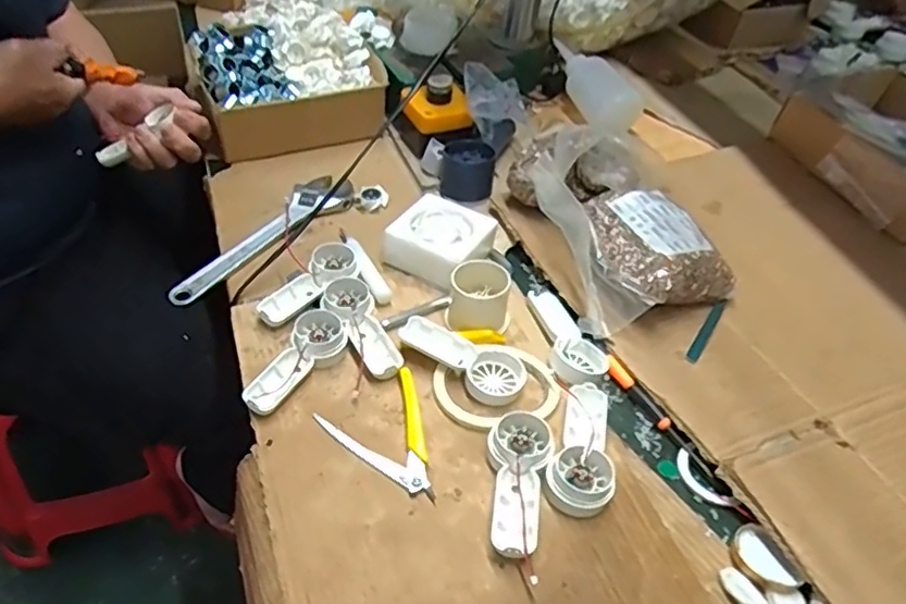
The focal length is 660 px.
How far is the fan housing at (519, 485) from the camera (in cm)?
48.1
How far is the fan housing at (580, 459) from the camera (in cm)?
50.1
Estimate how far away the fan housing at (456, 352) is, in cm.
56.7
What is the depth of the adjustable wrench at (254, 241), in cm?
67.5
